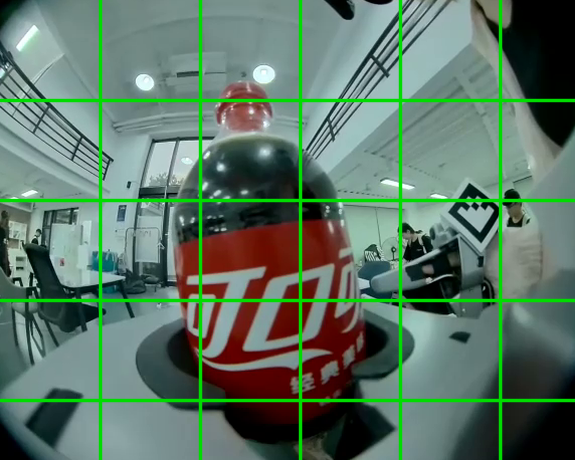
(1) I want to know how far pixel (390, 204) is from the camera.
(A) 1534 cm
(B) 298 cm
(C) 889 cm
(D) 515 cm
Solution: (D)
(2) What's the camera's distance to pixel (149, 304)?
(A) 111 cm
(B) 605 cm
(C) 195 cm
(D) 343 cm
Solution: (C)
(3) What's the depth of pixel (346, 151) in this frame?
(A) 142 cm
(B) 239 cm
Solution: (B)
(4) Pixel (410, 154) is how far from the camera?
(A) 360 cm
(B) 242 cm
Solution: (B)
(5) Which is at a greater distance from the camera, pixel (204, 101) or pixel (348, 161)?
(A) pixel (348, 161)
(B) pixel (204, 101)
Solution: (B)
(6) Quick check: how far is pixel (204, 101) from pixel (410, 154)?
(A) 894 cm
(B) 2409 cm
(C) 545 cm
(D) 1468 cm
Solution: (C)
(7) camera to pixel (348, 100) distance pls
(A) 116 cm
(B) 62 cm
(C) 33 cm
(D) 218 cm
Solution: (D)
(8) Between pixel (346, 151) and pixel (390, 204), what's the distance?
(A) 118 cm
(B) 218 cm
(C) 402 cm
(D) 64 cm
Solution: (C)
